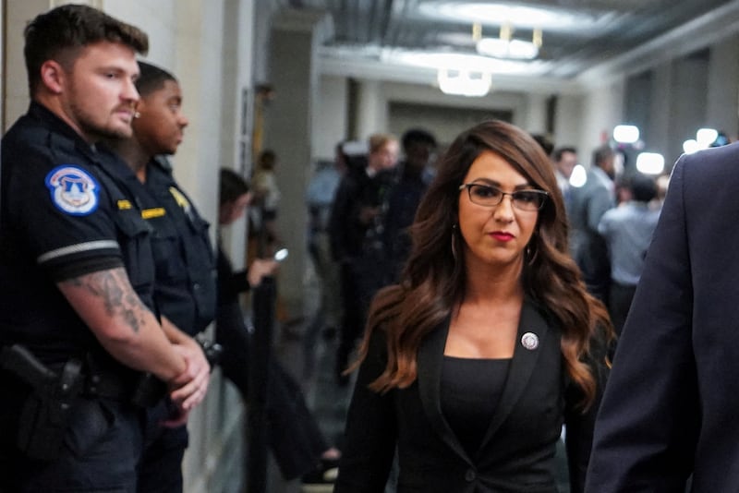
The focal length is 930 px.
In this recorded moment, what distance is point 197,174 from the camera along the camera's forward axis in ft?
12.2

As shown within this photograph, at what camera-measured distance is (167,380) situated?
7.29 feet

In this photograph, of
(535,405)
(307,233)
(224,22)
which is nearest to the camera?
(535,405)

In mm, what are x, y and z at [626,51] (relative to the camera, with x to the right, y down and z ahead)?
(3993, -3032, 14461)

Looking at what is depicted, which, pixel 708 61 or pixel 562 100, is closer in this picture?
pixel 708 61

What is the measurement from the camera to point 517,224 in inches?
76.6

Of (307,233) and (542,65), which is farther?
(542,65)

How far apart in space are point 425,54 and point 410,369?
14518 millimetres

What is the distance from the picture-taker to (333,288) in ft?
30.7

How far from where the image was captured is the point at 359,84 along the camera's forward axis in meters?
17.9

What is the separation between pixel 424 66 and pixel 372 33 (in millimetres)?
3681

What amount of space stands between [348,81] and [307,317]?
8393 millimetres

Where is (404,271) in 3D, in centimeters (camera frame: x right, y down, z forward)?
(8, 6, 208)

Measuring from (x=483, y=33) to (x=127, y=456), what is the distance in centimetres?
1236

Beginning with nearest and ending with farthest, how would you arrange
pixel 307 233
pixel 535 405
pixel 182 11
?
pixel 535 405
pixel 182 11
pixel 307 233

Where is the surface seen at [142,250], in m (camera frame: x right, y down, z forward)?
(-0.54, 0.01, 2.22)

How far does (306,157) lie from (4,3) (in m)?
9.25

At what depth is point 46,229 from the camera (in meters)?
1.93

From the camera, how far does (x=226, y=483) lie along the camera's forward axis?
175 inches

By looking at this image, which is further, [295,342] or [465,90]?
[465,90]

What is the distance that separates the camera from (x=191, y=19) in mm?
3771

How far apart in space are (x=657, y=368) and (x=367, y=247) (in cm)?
502

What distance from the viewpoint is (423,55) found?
16.2 m
